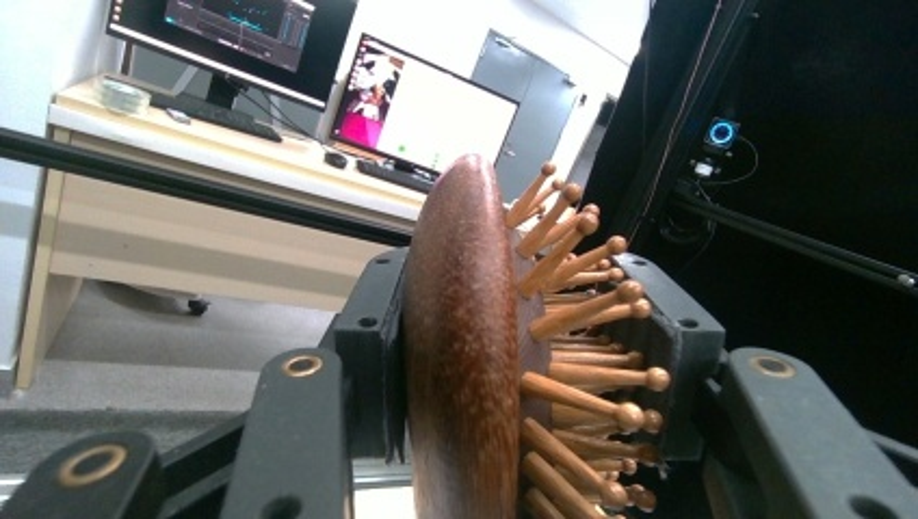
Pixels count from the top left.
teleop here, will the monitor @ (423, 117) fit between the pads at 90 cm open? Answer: yes
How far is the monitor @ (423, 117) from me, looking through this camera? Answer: 163.6 cm
